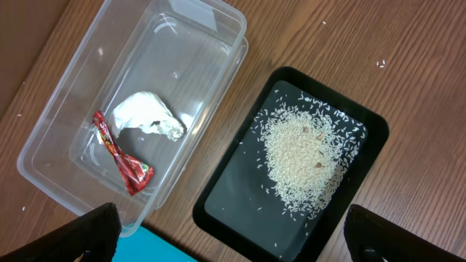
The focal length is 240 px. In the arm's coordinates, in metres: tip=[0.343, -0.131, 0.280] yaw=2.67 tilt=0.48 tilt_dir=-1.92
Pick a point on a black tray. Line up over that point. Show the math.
Black tray: at (248, 226)
Spot straight below the gripper: (242, 160)
Gap right in the image ≈ 0.010 m
Gap up in the image ≈ -0.106 m
Image right, in the arm's axes = (cos(yaw), sin(yaw)) = (cos(2.67), sin(2.67)) = (-0.891, 0.454)
Image up, in the arm's axes = (-sin(yaw), cos(yaw)) = (-0.454, -0.891)
Move = gap right × image right + gap up × image up = 0.010 × (-0.891, 0.454) + (-0.106) × (-0.454, -0.891) = (0.039, 0.099) m
Goal = tip + move = (0.343, -0.131) + (0.039, 0.099) = (0.382, -0.032) m
Length of the move = √(0.039² + 0.099²) = 0.106 m
Lined up to begin with (within 0.02 m)? 0.106 ≥ 0.02, so no
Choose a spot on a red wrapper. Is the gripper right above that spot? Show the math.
Red wrapper: at (136, 171)
Spot straight below the gripper: (242, 160)
Gap right in the image ≈ -0.169 m
Gap up in the image ≈ -0.019 m
Image right, in the arm's axes = (cos(yaw), sin(yaw)) = (cos(2.67), sin(2.67)) = (-0.891, 0.454)
Image up, in the arm's axes = (-sin(yaw), cos(yaw)) = (-0.454, -0.891)
Move = gap right × image right + gap up × image up = -0.169 × (-0.891, 0.454) + (-0.019) × (-0.454, -0.891) = (0.159, -0.060) m
Goal = tip + move = (0.343, -0.131) + (0.159, -0.060) = (0.502, -0.191) m
Length of the move = √(0.159² + (-0.060)²) = 0.170 m
Lined up (within 0.02 m)? 0.170 ≥ 0.02, so no
